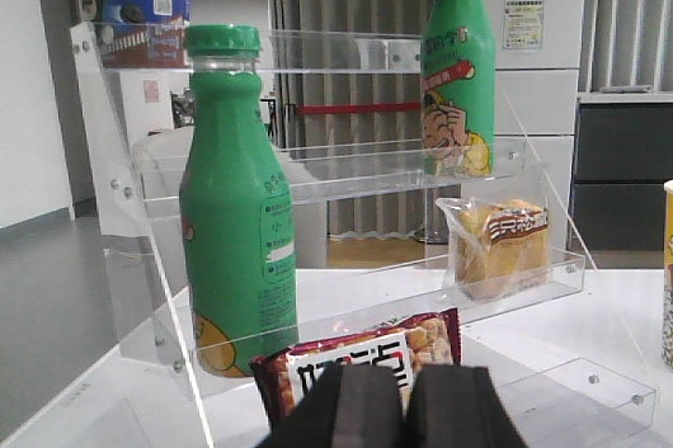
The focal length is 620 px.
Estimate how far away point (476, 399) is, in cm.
10.2
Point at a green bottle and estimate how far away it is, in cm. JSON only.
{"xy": [235, 193], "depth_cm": 35.7}
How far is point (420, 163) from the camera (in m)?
0.52
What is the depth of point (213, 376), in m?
0.38
